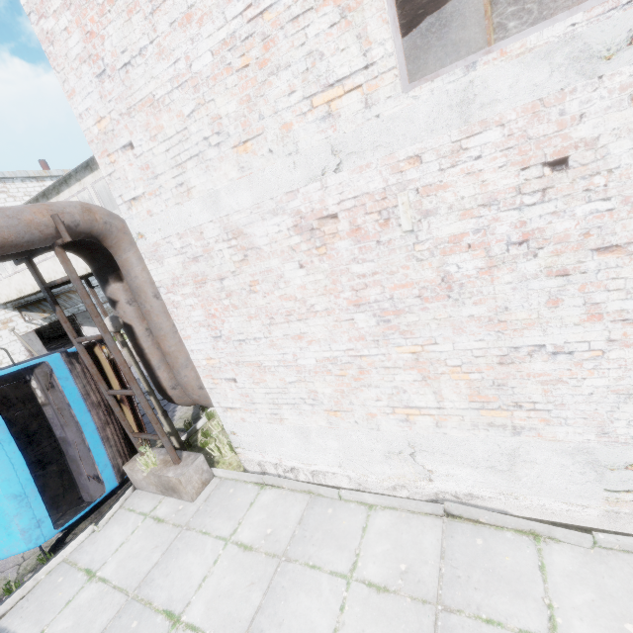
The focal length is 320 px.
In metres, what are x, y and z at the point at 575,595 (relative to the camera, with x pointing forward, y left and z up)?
(3.08, -2.52, -2.72)

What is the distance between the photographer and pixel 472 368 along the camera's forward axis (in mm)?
3363

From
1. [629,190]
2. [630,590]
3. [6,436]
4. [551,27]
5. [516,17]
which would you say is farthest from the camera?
[516,17]

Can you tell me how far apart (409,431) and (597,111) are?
3524 millimetres

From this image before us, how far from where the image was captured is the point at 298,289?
3848 millimetres

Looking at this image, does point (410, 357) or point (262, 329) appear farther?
point (262, 329)

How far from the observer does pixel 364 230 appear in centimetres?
323

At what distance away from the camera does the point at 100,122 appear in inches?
158

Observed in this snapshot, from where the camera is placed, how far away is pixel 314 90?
2887 millimetres

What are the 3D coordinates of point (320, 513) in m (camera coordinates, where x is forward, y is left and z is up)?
(4.73, -0.07, -2.95)

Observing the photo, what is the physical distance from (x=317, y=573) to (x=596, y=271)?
4475 millimetres

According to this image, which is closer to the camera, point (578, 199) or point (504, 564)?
point (578, 199)

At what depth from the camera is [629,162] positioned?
2.26 metres

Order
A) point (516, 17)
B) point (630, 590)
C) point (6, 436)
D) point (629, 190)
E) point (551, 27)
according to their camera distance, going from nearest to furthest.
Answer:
point (551, 27) < point (629, 190) < point (630, 590) < point (6, 436) < point (516, 17)

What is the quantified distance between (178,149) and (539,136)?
3.62m

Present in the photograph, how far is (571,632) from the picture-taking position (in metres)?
2.87

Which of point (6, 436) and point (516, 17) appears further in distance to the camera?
point (516, 17)

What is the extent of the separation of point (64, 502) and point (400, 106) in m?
8.79

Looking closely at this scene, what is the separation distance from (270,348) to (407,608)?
329cm

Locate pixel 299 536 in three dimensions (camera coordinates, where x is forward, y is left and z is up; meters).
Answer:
(4.50, 0.25, -3.13)

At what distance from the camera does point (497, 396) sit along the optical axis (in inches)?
133

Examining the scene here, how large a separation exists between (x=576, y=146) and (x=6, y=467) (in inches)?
317

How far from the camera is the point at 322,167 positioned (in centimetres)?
314
